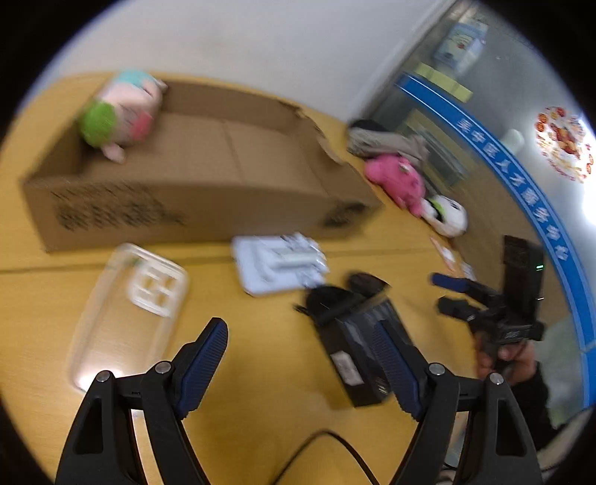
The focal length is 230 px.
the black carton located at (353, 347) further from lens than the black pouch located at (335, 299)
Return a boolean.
false

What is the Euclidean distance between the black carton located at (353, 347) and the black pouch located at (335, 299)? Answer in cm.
6.2 centimetres

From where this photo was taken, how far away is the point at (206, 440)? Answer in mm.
135 millimetres

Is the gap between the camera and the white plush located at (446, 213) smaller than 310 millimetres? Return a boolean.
false

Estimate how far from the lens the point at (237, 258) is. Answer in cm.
24.9 centimetres

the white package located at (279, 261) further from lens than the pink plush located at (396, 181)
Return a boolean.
false

